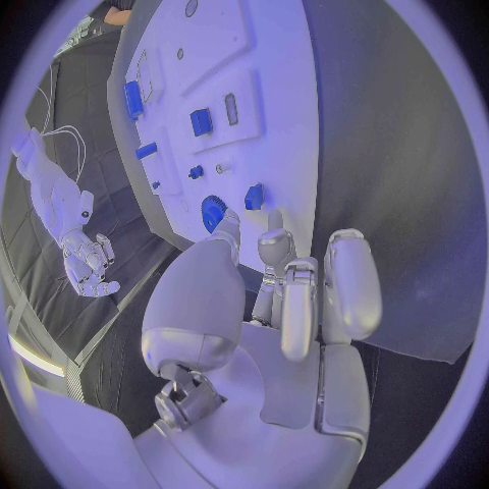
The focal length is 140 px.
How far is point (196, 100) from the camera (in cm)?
12.1
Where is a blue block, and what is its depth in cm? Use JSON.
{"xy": [201, 119], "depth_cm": 11.5}
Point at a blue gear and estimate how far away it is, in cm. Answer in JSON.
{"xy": [214, 209], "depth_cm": 19.5}
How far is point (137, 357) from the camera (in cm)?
59.9
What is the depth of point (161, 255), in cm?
123.7
